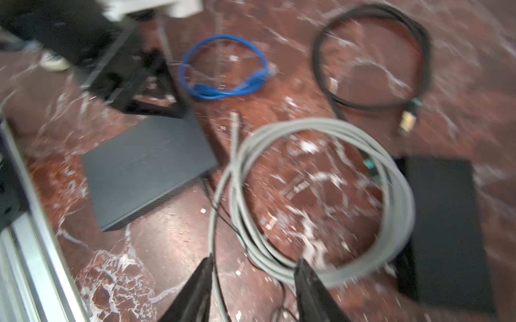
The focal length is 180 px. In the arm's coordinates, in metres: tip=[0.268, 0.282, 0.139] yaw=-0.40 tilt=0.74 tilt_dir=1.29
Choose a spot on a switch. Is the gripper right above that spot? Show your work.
Switch: at (447, 223)
Spot straight below the gripper: (261, 238)
Offset right in the image ≈ 0.190 m
Offset up in the image ≈ 0.017 m
Image right, in the arm's axes = (cos(yaw), sin(yaw)) = (cos(-0.40), sin(-0.40)) = (0.921, -0.389)
Image up, in the arm's axes = (-sin(yaw), cos(yaw)) = (0.389, 0.921)
Move = offset right × image right + offset up × image up = 0.190 × (0.921, -0.389) + 0.017 × (0.389, 0.921) = (0.182, -0.058) m
Goal = tip + move = (0.268, 0.282) + (0.182, -0.058) = (0.450, 0.224) m
Distance to move = √(0.182² + (-0.058)²) = 0.191 m
Lined up (within 0.02 m)? 0.191 ≥ 0.02, so no
